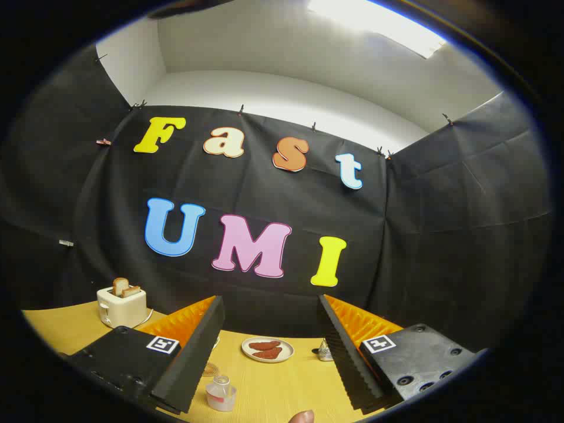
**is the surface at 284,171 behind the white plate at 250,351 depth-wise
Answer yes or no.**
Yes

**Please estimate how far the surface at 268,135 lies from the white plate at 250,351.**
Approximately 125.9 centimeters

**Report the depth value at the surface at 123,251.**
Approximately 73.6 centimeters

**What's farther from the viewpoint: the surface at 268,135 or the surface at 224,98?**
The surface at 224,98

**What's the depth of the surface at 333,309 in this frame?**
Approximately 11.5 centimeters

**Now find how far the surface at 333,309 is from the surface at 224,98.**
Approximately 197.9 centimeters

**If you stretched a string from the surface at 284,171 straight to the surface at 281,102, how long would it be?**
Approximately 113.5 centimeters

